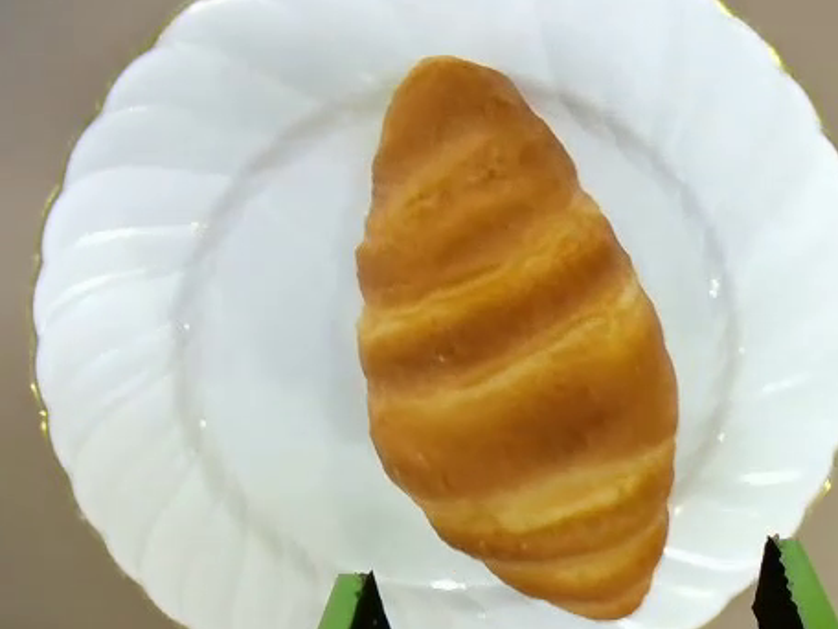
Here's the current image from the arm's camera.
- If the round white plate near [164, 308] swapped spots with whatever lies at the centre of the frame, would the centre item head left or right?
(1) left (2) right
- (1) left
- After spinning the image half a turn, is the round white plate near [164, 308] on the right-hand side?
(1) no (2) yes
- (2) yes
